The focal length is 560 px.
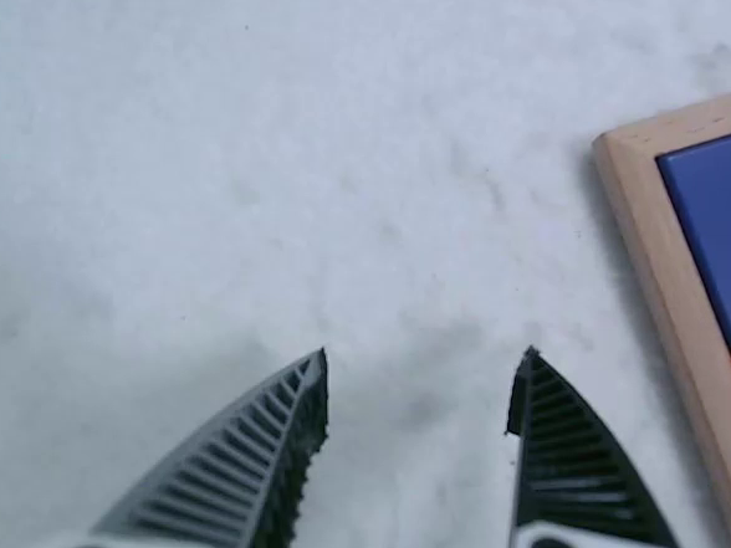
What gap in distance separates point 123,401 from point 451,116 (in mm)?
121

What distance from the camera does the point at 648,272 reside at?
0.140 metres

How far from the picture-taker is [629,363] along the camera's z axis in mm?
143

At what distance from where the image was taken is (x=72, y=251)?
6.42 inches

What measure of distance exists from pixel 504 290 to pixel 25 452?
139mm

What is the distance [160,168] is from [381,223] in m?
0.067

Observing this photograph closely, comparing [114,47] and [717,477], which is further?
[114,47]

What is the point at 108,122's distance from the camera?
16.8 centimetres

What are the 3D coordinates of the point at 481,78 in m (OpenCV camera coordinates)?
(0.032, -0.055, 0.158)

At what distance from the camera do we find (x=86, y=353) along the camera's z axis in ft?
0.518

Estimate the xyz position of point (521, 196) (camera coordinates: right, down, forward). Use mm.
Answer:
(42, -21, 152)

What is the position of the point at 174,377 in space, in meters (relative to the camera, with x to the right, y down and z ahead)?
(-0.052, 0.028, 0.154)

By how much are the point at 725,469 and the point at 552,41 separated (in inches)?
4.64

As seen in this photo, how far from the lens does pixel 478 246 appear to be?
0.495ft

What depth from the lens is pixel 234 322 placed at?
0.508ft

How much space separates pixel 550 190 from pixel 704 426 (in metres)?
0.069

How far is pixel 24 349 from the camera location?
16.0 cm

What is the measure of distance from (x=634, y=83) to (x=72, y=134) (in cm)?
16.2

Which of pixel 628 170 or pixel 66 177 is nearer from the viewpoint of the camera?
pixel 628 170

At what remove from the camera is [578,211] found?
0.490 ft

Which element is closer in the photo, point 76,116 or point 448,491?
point 448,491
